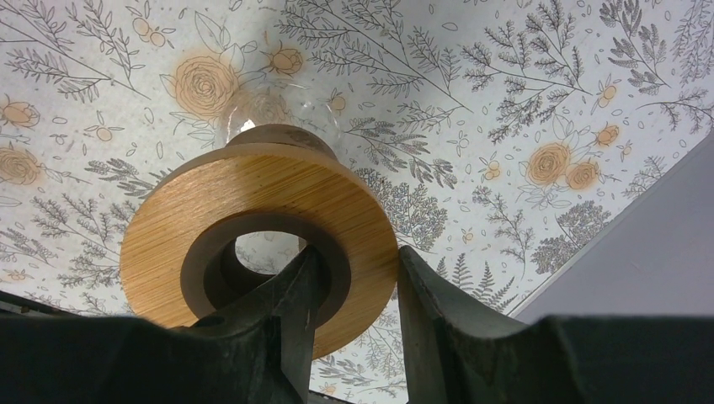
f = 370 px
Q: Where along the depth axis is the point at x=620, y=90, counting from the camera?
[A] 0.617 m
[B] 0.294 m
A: [B]
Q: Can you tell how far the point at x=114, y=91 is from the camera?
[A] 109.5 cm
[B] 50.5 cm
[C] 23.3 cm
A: [C]
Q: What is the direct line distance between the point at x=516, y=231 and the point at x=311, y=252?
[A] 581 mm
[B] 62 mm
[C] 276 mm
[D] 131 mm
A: [C]
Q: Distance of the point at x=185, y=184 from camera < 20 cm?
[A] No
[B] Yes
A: [B]
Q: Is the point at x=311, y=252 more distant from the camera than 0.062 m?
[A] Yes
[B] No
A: [A]
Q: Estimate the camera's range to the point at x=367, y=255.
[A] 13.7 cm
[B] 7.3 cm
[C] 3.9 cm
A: [A]
